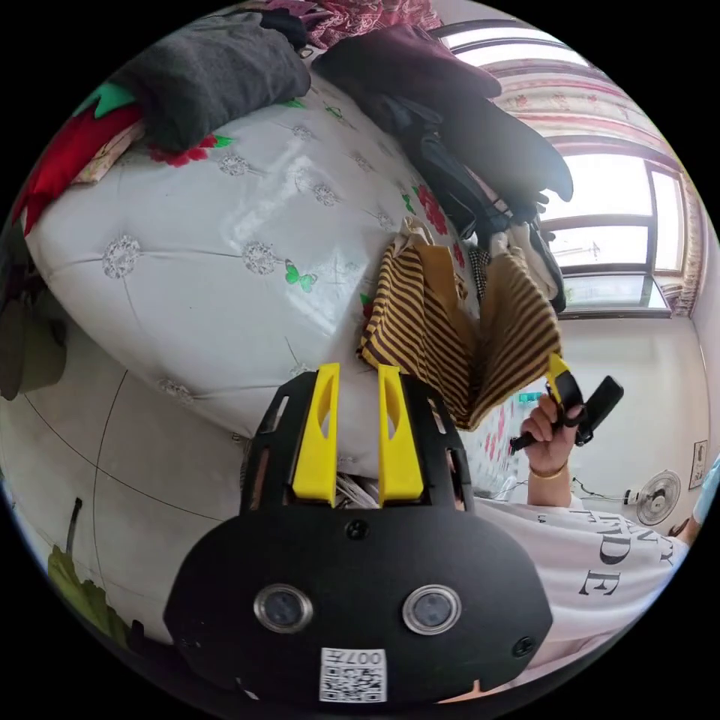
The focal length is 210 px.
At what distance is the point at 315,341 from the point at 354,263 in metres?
0.121

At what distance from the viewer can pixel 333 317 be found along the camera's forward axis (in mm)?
228

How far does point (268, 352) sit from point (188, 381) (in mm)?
74

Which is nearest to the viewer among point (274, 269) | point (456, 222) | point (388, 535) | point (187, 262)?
point (388, 535)

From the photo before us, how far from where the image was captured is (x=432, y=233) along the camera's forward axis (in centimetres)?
42.9

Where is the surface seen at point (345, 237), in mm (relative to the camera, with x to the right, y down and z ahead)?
(-25, -166, 242)

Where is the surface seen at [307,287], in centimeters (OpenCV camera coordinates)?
(-5.9, -8.1, 20.4)

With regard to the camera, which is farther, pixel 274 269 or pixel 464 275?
pixel 464 275

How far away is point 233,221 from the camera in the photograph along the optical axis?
14.4 centimetres

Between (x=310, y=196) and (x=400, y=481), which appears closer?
(x=400, y=481)

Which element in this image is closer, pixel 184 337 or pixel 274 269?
pixel 184 337

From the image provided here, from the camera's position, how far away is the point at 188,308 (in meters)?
0.124

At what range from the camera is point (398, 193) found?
0.338m

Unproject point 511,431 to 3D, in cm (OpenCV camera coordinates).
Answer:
(113.1, 50.2, 133.8)

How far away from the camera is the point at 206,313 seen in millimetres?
135

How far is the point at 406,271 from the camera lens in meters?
0.297

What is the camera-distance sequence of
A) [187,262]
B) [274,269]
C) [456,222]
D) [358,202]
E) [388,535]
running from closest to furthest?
[388,535]
[187,262]
[274,269]
[358,202]
[456,222]

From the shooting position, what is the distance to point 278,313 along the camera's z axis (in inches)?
7.13

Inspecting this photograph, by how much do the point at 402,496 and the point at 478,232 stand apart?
2.451ft

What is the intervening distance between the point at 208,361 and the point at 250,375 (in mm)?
38

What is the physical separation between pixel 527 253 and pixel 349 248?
0.588m

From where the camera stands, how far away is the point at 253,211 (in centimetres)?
15.6
